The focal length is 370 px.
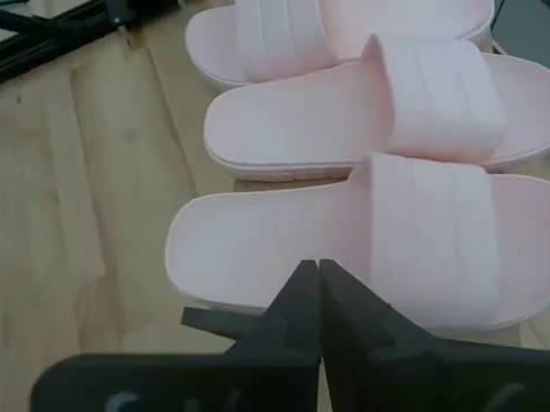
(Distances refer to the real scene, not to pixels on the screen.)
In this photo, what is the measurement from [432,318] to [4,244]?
0.543 m

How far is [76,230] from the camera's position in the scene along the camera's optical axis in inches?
19.22

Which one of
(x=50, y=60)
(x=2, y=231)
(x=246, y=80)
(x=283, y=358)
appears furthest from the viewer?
(x=50, y=60)

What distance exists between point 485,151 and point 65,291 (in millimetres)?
469

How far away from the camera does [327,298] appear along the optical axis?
0.082 meters

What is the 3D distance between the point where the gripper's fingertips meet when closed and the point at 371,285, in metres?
0.087

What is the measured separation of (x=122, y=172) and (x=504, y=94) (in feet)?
1.474

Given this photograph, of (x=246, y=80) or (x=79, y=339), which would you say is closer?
(x=246, y=80)

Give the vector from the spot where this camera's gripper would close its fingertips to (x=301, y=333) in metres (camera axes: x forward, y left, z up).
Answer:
(-0.045, 0.009, -0.003)

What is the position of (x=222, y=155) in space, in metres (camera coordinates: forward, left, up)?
(0.269, 0.037, 0.036)

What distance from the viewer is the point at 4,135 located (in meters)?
0.587

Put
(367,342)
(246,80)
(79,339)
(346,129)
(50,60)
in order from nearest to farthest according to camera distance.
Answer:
1. (367,342)
2. (346,129)
3. (246,80)
4. (79,339)
5. (50,60)

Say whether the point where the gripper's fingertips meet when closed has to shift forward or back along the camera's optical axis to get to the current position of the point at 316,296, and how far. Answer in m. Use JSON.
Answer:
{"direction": "back", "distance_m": 0.029}

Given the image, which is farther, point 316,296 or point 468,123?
point 468,123

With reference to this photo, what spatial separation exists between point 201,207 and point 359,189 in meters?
0.106

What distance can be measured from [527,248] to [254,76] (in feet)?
0.729

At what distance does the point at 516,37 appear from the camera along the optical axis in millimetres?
1467

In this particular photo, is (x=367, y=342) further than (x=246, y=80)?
No

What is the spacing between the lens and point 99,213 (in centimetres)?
49.2

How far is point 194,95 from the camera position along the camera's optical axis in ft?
1.767

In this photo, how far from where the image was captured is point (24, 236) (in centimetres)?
50.1

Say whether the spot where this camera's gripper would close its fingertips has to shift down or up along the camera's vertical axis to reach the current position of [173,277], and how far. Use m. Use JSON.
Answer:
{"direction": "down", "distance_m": 0.026}

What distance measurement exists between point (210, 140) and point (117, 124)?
336 millimetres

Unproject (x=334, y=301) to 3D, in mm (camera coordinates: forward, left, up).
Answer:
(79, -13, -20)

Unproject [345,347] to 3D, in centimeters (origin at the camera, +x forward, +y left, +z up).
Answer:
(7.2, -1.4, -2.8)

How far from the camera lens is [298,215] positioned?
0.242 metres

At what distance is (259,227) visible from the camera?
24.2cm
